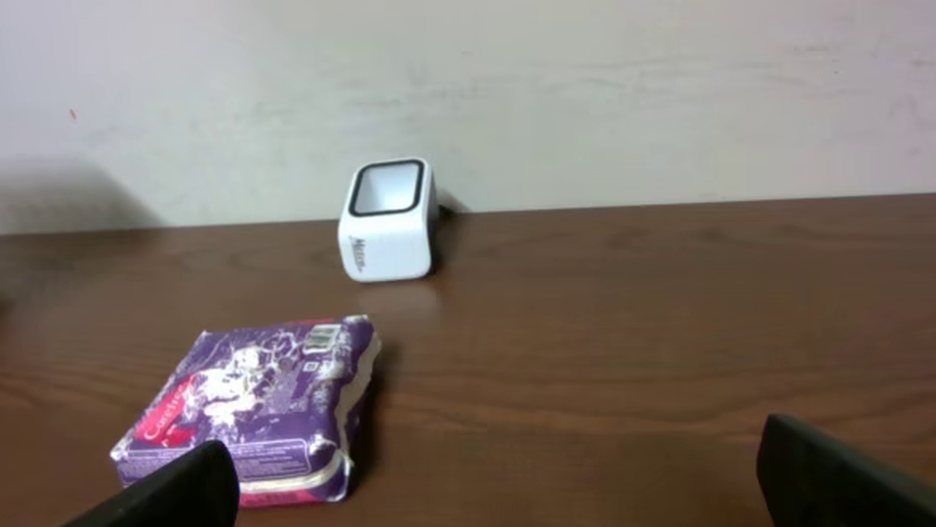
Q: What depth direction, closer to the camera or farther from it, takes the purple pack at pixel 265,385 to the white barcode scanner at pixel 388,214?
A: farther
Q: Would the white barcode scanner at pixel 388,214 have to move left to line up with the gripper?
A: no
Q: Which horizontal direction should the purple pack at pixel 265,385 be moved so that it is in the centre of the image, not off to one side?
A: right
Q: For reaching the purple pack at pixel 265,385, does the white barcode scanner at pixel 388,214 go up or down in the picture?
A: down
